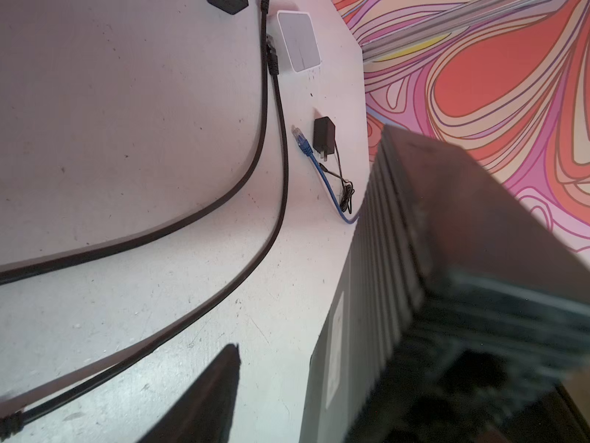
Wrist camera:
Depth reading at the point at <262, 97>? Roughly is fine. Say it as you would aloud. three hundred fourteen millimetres
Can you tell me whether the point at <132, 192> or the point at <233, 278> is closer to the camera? the point at <132, 192>
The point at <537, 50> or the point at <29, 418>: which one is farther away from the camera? the point at <537, 50>
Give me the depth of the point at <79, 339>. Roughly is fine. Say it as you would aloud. one hundred sixty-eight millimetres
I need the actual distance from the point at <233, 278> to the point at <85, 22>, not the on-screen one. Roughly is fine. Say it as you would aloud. two hundred twelve millimetres
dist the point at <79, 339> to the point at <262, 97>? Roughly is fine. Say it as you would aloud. two hundred seventy-four millimetres
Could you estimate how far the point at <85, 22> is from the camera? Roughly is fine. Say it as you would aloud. one hundred seventy-four millimetres
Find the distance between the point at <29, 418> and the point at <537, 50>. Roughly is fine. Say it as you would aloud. nine hundred eight millimetres
